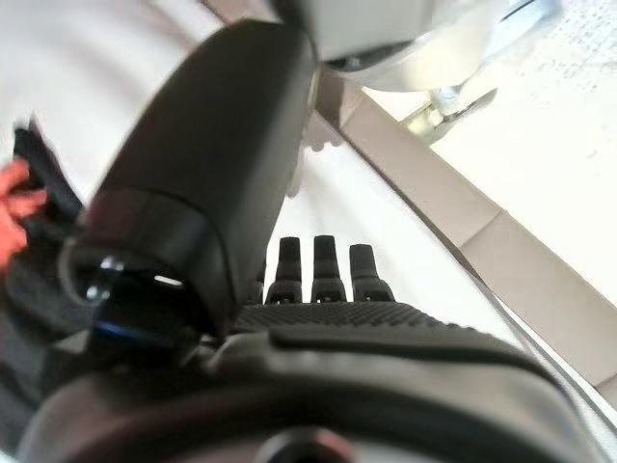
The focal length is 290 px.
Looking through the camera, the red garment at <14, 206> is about 12.7 inches away.
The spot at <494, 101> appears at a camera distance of 20.3 inches.
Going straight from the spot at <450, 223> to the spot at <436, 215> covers 0.9 inches.
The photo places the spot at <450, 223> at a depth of 16.7 inches.
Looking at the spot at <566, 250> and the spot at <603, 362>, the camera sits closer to the spot at <603, 362>.
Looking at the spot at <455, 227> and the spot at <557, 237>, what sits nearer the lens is the spot at <455, 227>.
